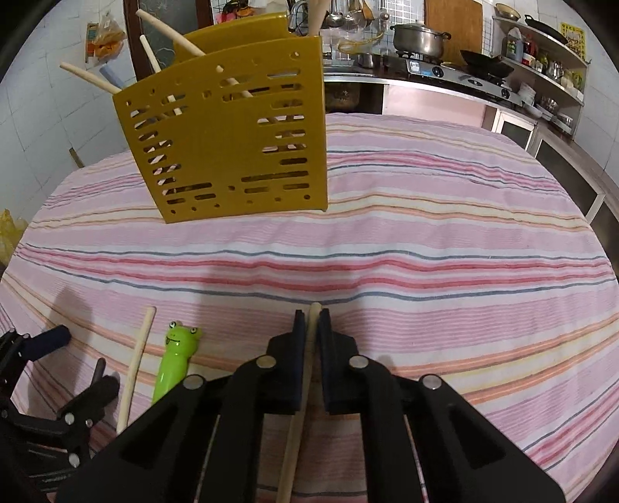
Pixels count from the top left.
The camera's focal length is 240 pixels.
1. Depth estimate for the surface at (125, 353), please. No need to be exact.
It's roughly 4 in from the lens.
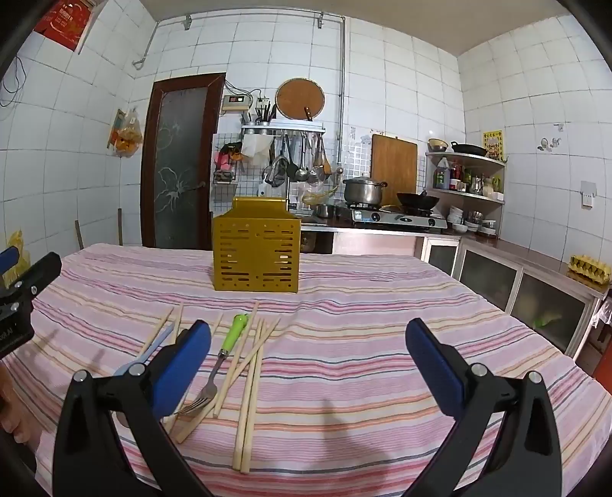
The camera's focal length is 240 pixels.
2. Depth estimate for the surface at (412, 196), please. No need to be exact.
It's roughly 57 in from the lens.
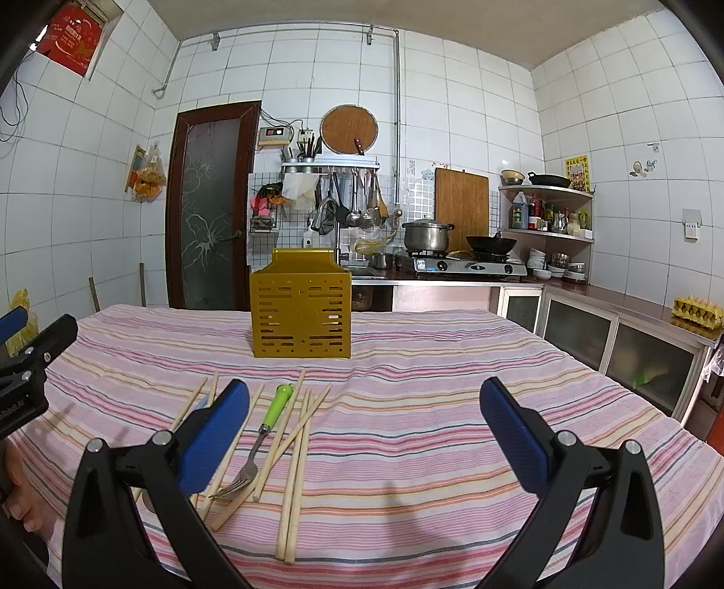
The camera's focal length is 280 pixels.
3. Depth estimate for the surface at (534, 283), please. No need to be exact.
It's roughly 54 in from the lens.
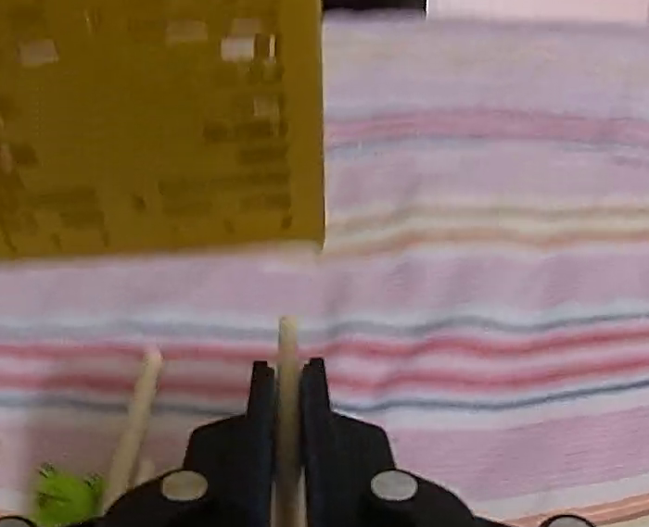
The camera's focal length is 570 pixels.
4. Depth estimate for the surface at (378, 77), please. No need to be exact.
It's roughly 13 in from the lens.
